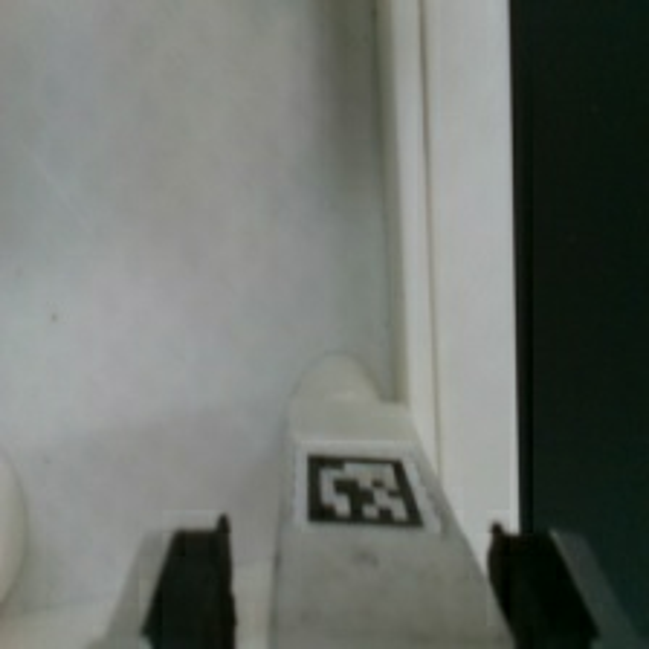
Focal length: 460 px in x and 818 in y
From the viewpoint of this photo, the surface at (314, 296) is 145 mm away.
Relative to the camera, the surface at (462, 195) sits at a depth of 117 mm.
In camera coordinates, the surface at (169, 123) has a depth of 136 mm.
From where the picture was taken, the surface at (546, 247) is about 147 mm away.
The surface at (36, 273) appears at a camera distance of 137 mm.
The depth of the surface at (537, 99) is 142 mm.
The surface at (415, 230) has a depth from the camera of 118 mm.
